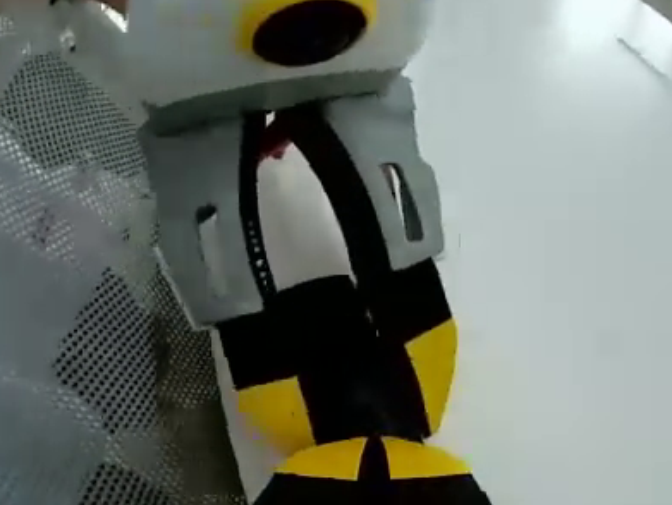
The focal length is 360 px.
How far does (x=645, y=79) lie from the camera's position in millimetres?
296

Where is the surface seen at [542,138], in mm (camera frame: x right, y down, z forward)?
(148, -87, 226)

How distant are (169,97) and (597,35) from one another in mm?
570

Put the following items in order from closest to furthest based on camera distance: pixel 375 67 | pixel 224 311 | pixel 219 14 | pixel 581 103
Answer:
pixel 219 14, pixel 375 67, pixel 224 311, pixel 581 103

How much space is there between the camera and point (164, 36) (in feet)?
0.187

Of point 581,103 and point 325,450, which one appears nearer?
point 325,450

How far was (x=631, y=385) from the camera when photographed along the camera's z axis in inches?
5.29

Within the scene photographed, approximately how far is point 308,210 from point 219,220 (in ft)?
0.320

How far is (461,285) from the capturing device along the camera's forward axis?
17.1 centimetres

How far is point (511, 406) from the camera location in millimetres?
139

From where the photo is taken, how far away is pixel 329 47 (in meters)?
0.070

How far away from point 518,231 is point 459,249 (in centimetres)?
3.9

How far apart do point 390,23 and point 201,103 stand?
0.164 feet

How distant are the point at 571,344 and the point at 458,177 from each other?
4.58 inches

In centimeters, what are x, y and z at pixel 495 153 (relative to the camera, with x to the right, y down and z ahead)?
(10.3, -6.7, 21.6)

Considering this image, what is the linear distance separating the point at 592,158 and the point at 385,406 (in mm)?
233

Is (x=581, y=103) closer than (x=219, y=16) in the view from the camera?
No

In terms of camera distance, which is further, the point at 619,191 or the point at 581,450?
the point at 619,191

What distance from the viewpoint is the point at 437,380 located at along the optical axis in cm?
12.4

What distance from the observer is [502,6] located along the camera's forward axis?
37.0 centimetres

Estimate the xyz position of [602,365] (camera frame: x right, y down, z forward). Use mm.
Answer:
(136, 57, 143)

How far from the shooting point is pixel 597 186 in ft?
0.661

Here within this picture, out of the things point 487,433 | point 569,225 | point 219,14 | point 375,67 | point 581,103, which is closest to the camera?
point 219,14
